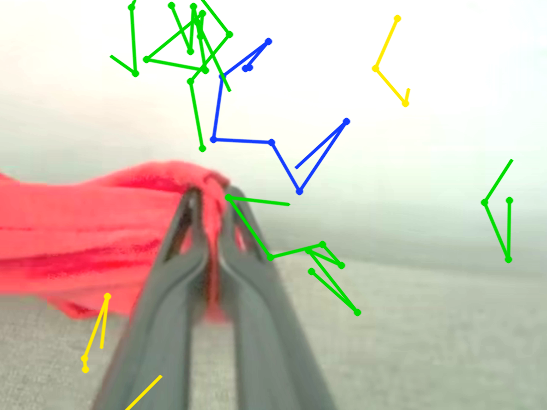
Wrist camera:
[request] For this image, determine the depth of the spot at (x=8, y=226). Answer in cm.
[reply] 13.0 centimeters or so.
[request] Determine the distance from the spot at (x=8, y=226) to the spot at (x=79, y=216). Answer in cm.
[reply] Close to 2.5 centimeters.
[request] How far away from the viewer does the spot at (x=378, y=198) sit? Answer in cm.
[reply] The spot at (x=378, y=198) sits about 38.2 centimeters away.
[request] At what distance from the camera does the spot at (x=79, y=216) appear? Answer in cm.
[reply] That's 13.2 centimeters.
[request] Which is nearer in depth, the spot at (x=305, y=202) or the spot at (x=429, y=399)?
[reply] The spot at (x=429, y=399) is nearer the lens.
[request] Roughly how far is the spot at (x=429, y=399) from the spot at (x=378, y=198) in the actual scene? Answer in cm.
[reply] roughly 19.9 centimeters
